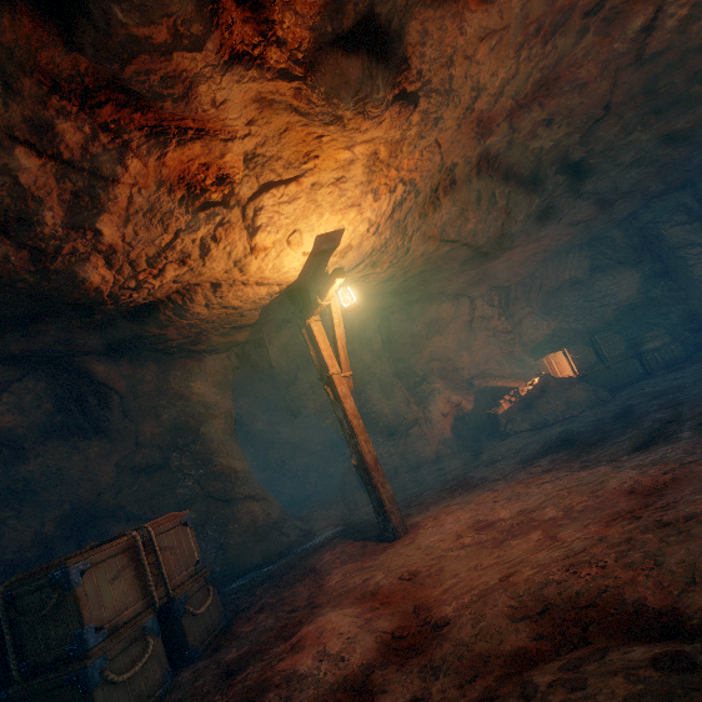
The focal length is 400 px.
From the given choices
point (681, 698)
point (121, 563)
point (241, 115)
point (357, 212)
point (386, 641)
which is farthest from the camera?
point (357, 212)

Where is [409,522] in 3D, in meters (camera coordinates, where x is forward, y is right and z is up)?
(7.05, 1.02, -3.07)

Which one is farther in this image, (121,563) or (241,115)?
(121,563)

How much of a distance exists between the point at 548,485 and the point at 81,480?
859 cm

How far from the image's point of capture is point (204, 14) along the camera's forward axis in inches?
106

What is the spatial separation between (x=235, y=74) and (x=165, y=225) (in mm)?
1850

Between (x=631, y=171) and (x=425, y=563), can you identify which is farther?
(x=631, y=171)

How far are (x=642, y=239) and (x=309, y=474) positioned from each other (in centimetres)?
1672

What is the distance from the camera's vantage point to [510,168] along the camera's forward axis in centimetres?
791

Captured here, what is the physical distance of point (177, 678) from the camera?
424 cm

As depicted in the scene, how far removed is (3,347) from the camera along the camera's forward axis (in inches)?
245

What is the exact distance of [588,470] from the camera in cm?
604

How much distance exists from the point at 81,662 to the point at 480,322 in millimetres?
15470

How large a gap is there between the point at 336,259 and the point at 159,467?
6.52 meters

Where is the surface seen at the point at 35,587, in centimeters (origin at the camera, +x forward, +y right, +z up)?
(375, -314, -236)

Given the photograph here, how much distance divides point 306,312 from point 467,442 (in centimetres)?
879

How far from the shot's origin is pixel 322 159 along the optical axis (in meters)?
4.94

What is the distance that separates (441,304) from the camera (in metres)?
14.3

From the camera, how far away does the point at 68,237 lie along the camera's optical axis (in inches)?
155

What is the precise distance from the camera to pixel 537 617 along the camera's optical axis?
9.57 ft

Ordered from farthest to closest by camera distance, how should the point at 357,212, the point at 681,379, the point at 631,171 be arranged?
the point at 681,379
the point at 631,171
the point at 357,212

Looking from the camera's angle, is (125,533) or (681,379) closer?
(125,533)

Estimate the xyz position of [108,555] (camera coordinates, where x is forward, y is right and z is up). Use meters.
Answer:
(4.17, -2.66, -2.23)
